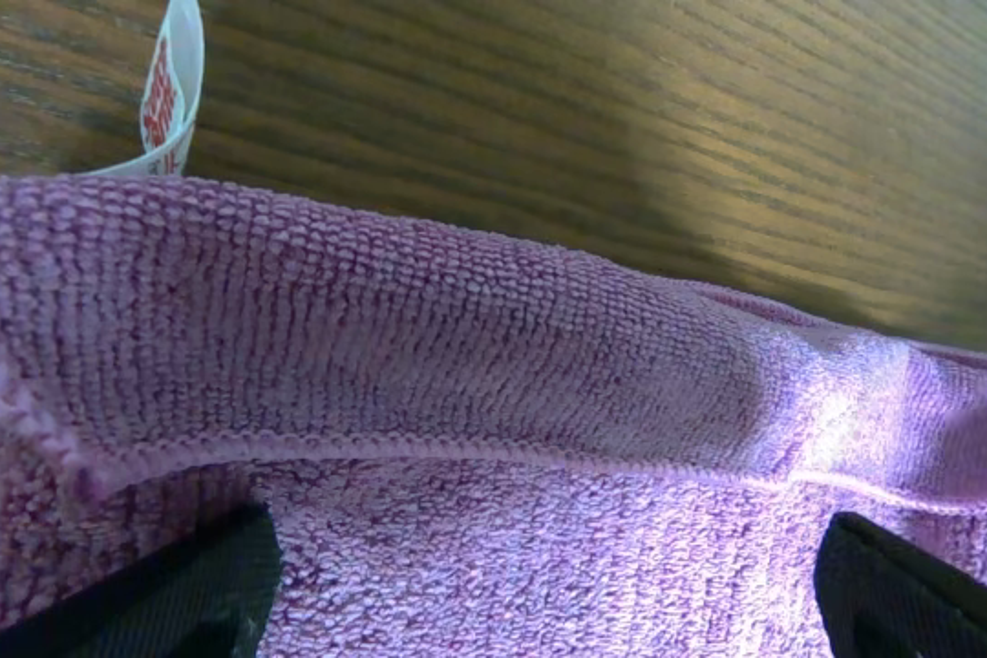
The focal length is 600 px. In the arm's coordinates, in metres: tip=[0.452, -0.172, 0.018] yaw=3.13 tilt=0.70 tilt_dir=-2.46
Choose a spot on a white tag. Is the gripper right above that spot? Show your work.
White tag: pixel (172, 94)
Where the gripper would land: (474, 503)
Error right in the picture ≈ -0.049 m
Error up in the picture ≈ 0.068 m
Picture right, in the arm's axes = (cos(yaw), sin(yaw)) = (cos(3.13), sin(3.13)) = (-1.000, 0.012)
Picture up, in the arm's axes = (-sin(yaw), cos(yaw)) = (-0.012, -1.000)
Move = error right * picture right + error up * picture up = -0.049 * (-1.000, 0.012) + 0.068 * (-0.012, -1.000) = (0.048, -0.069) m
Target = tip + move = (0.452, -0.172) + (0.048, -0.069) = (0.500, -0.241) m
Length of the move = sqrt(0.048^2 + (-0.069)^2) = 0.084 m
Lined up (within 0.02 m)? 0.084 >= 0.02, so no
